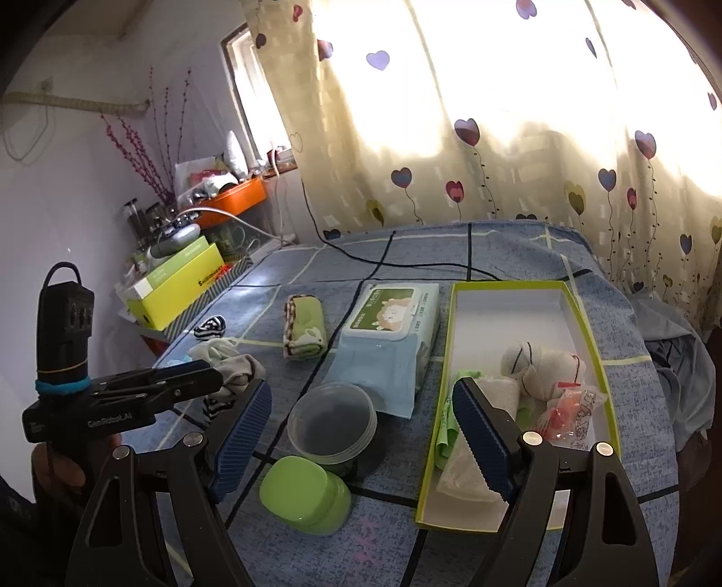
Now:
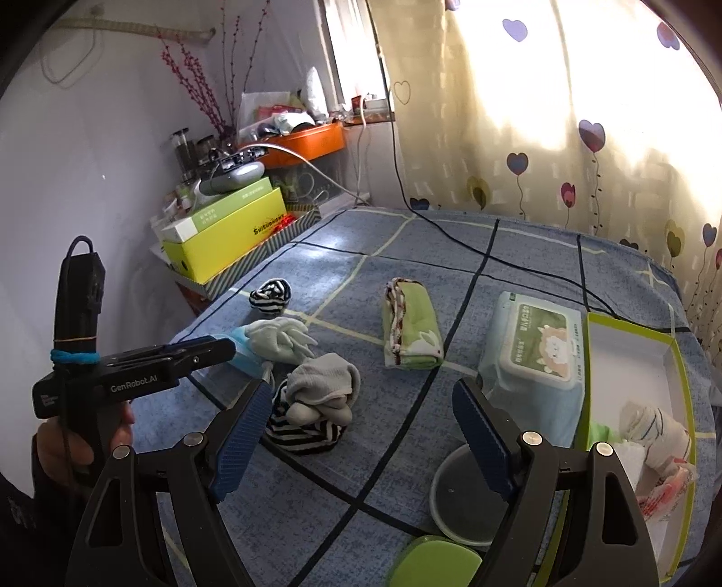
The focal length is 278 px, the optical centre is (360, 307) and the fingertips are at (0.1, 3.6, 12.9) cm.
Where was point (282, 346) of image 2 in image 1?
[213, 358]
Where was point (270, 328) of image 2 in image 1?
[203, 346]
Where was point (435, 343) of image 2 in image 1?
[317, 335]
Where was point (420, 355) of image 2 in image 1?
[305, 345]
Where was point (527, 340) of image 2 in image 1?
[369, 312]
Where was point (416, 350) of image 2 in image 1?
[301, 341]
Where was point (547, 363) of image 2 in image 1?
[380, 323]
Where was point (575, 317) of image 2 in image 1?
[428, 288]
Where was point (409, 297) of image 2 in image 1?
[300, 306]
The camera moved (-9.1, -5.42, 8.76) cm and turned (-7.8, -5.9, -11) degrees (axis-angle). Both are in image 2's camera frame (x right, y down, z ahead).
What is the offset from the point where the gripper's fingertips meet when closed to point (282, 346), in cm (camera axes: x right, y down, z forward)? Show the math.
Match in image 1: (213, 358)
Lens distortion: large, but it has little effect on this depth
Corrected for the turn = (213, 358) rotated by (7.8, 5.9, 11) degrees = (246, 294)
Disparity in y = 294 - 346 = -52 px
Pixels from centre = 294 - 307 = -13 px
Depth = (focal length * move down - pixels from centre * move ahead) / disparity = (278 * (-5.42) - (-13) * 8.76) / (-52) = (-1506.76 - (-113.88)) / (-52) = -1392.88 / (-52) = 26.8 cm
Right of the camera ~ -7.8 cm
Down from the camera ~ 3.9 cm
Offset = (right, down, depth) - fingertips = (-7.8, 3.9, 26.8) - (0.1, 3.6, 12.9) = (-7.9, 0.3, 13.9) cm
Between the fingers? no
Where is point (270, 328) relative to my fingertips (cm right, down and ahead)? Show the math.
Match in image 1: (203, 346)
Lens distortion: large, but it has little effect on this depth
Corrected for the turn = (203, 346) rotated by (7.8, 5.9, 11) degrees = (238, 281)
Disparity in y = 281 - 328 = -47 px
Pixels from centre = 281 - 307 = -26 px
Depth = (focal length * move down - pixels from centre * move ahead) / disparity = (278 * (-5.42) - (-26) * 8.76) / (-47) = (-1506.76 - (-227.76)) / (-47) = -1279 / (-47) = 27.2 cm
Right of the camera ~ -9.1 cm
Down from the camera ~ 2.2 cm
Offset = (right, down, depth) - fingertips = (-9.1, 2.2, 27.2) - (0.1, 3.6, 12.9) = (-9.2, -1.4, 14.3) cm
Between the fingers? no
